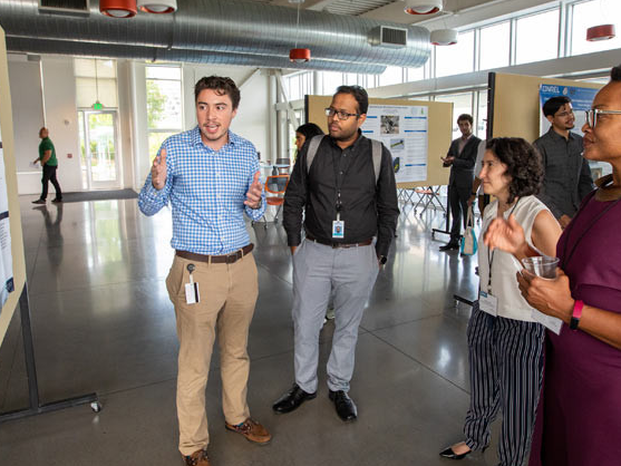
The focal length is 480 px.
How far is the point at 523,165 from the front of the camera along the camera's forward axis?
1951 millimetres

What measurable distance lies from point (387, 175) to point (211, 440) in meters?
1.65

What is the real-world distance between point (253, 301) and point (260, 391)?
2.94ft

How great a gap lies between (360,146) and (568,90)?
2952 mm

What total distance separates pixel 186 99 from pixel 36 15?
9614 mm

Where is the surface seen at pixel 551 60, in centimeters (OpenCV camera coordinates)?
(432, -313, 898)

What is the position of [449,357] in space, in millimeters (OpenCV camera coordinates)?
(965, 870, 3474)

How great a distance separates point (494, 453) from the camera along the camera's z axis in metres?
2.45

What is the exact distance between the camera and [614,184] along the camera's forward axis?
1.27 m

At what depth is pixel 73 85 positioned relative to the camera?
13.9 m

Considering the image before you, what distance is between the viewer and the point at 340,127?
96.3 inches

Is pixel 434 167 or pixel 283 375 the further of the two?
pixel 434 167

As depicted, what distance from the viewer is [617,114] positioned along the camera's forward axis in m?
1.18

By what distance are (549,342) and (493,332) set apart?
72 cm

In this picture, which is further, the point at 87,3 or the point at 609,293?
the point at 87,3

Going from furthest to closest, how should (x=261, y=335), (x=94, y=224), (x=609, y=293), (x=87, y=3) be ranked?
(x=94, y=224) → (x=87, y=3) → (x=261, y=335) → (x=609, y=293)

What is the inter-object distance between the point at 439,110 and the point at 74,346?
5666 mm

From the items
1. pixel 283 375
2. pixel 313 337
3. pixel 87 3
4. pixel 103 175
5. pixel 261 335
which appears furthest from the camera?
pixel 103 175

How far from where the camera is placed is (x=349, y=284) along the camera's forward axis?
102 inches

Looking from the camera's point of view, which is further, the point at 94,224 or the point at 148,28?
the point at 94,224

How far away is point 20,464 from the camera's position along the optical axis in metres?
2.18

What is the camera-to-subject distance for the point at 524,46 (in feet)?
32.1

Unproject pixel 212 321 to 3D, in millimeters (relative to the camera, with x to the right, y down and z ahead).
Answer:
(-449, 401, 2150)
